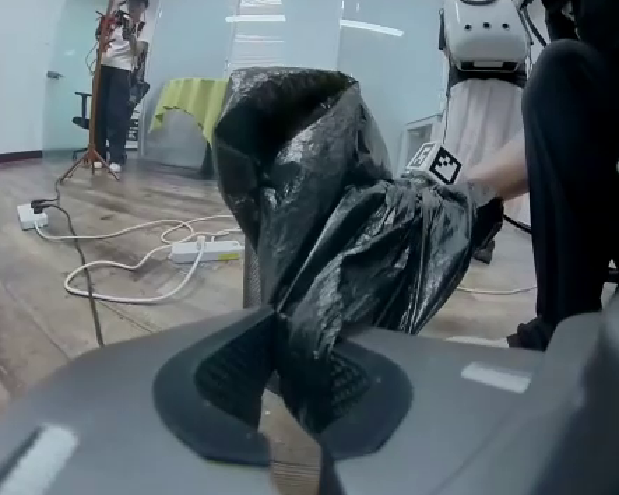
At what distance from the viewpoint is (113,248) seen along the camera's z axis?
0.420m

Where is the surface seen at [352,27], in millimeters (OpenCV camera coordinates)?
(529, -2064, 1377)

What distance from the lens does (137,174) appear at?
1.236m

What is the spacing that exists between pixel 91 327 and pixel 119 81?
1941 mm

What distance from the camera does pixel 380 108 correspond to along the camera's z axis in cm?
171.8

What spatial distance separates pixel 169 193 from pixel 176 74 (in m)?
1.902

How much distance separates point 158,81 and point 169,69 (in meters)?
0.214

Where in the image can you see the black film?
[309, 315]

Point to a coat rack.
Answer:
(98,90)

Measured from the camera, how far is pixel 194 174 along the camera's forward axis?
1614 millimetres

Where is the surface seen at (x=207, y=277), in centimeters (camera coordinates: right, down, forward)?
(-22.7, 7.5, 44.6)

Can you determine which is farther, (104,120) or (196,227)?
(104,120)

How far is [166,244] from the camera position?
20.50 inches

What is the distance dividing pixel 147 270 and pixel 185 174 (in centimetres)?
150.1

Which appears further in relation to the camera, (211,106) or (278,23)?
(278,23)

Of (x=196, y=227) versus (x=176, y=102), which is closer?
(x=196, y=227)

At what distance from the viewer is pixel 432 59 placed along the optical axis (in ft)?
4.798

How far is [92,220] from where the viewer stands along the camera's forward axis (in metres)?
0.498

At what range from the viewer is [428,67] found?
150.6cm
